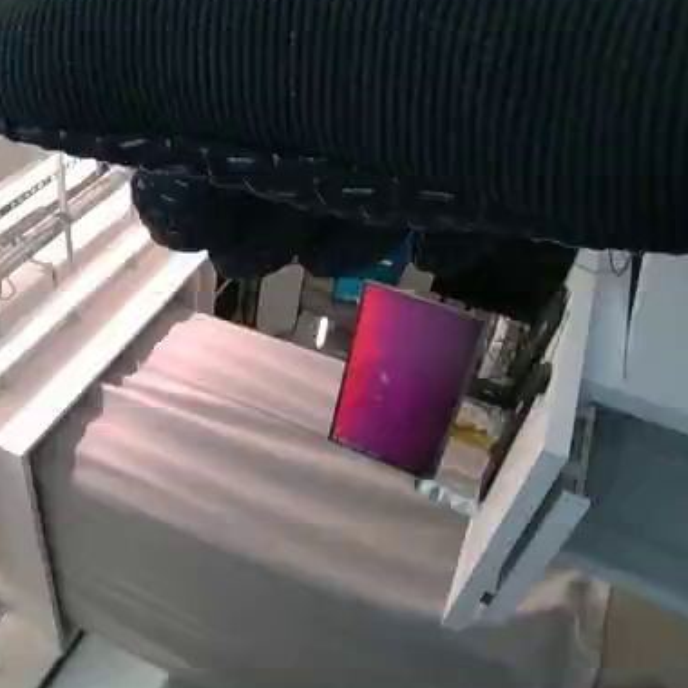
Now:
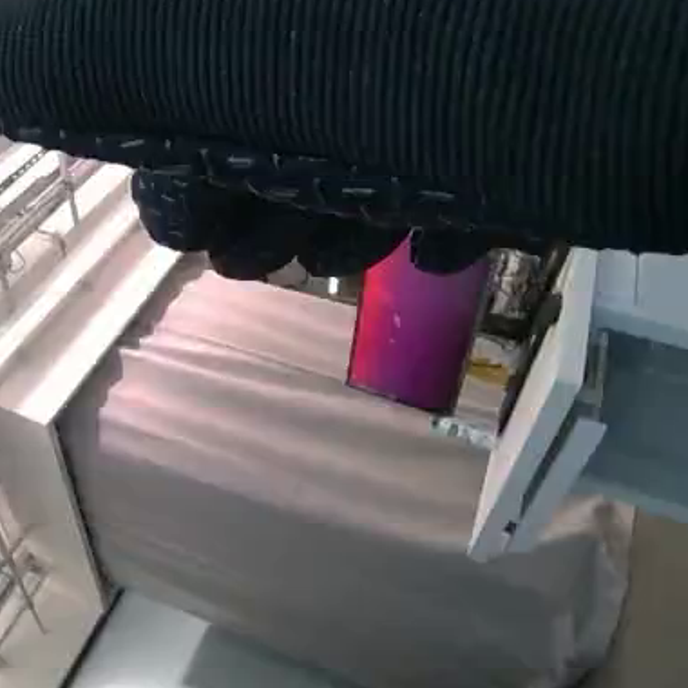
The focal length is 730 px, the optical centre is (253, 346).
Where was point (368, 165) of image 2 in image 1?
on the gripper
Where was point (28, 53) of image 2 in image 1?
on the gripper
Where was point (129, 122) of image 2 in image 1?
on the gripper
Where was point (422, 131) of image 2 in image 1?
on the gripper
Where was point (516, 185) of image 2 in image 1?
on the gripper
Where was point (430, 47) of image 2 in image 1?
on the gripper
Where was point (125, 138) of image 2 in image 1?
on the gripper
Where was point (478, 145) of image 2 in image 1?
on the gripper
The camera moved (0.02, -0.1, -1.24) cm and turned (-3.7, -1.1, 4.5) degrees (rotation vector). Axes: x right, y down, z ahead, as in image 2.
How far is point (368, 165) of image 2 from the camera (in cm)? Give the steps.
Match in image 1: it moves with the camera, so can't triangulate
Depth by eye ≈ 7.0 cm
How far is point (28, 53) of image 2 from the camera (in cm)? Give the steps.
Match in image 1: it moves with the camera, so can't triangulate
Depth by eye ≈ 7.8 cm
